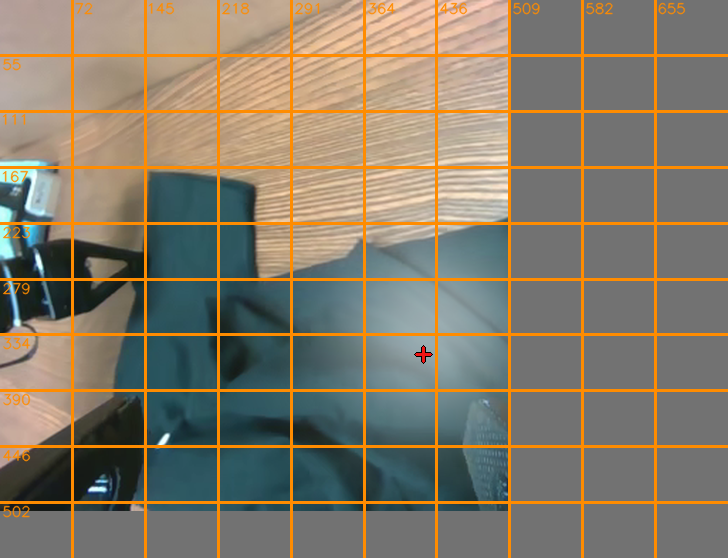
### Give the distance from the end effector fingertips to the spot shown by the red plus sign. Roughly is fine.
approximately 19 cm

